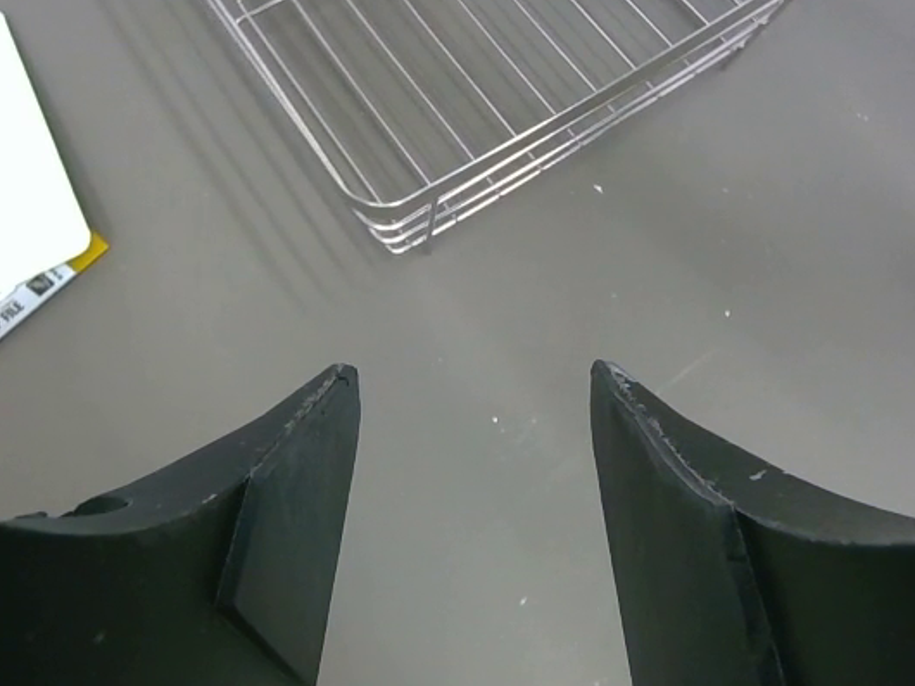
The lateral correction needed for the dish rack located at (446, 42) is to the left.
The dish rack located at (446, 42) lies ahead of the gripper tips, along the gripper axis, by 0.338 m.
